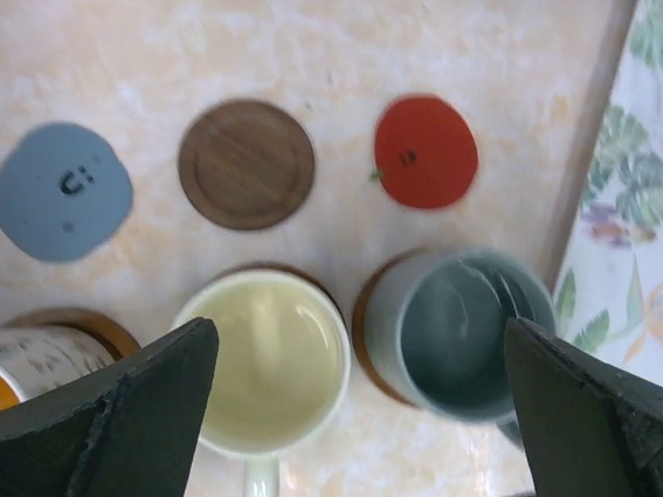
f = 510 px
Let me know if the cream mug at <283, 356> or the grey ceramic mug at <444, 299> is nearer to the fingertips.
The cream mug.
